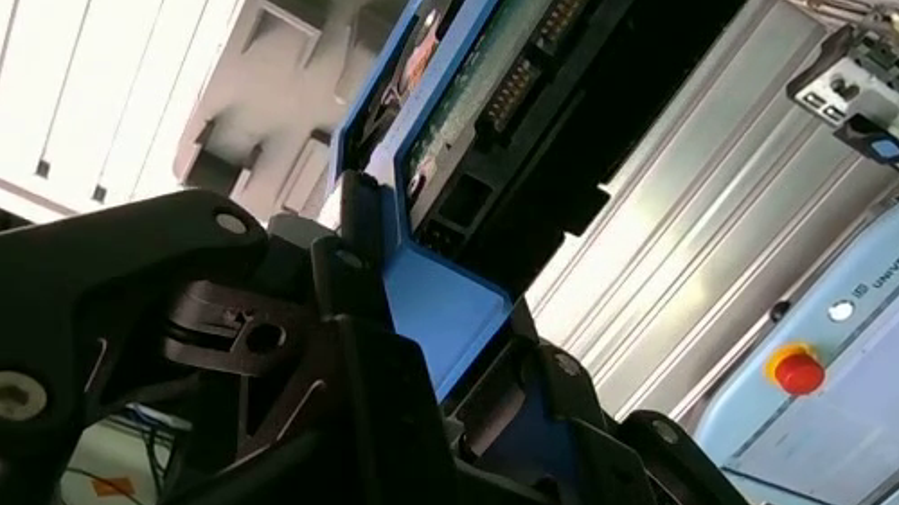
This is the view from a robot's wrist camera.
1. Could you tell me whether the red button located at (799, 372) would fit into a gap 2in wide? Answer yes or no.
yes
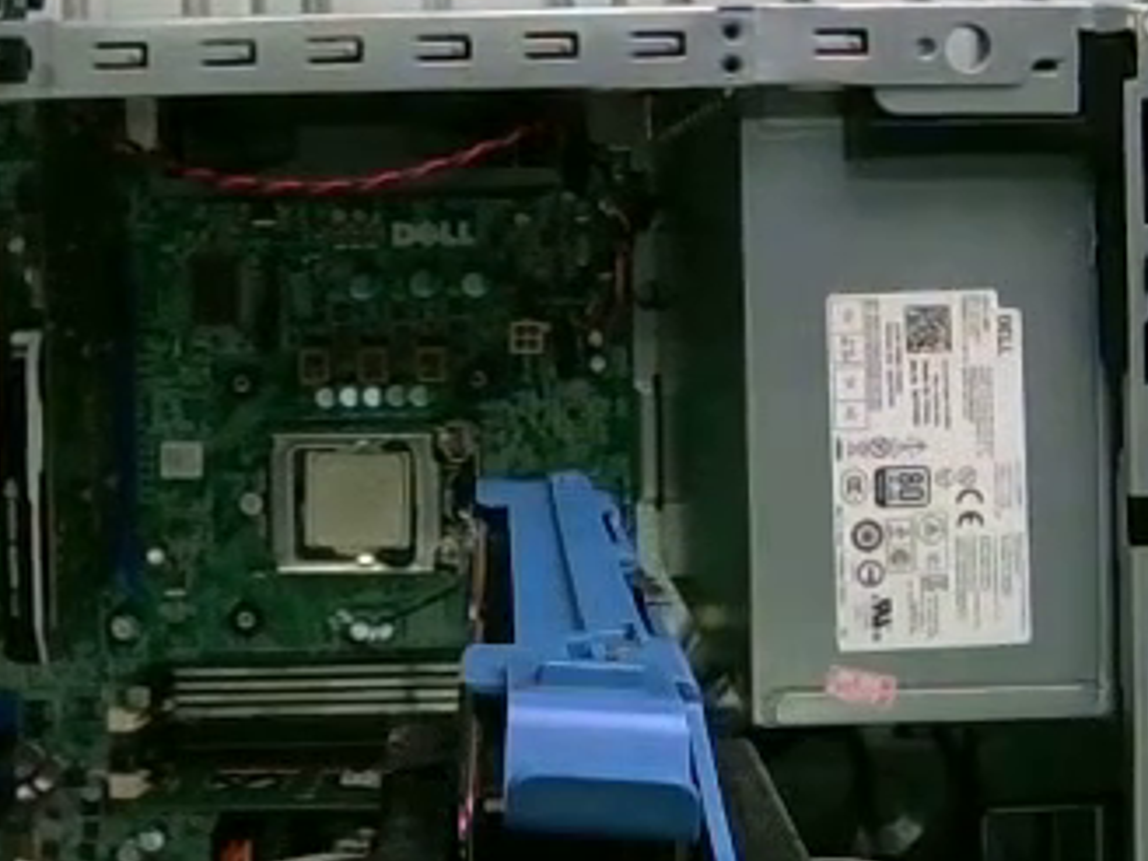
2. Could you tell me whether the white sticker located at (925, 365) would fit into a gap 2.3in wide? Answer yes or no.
yes
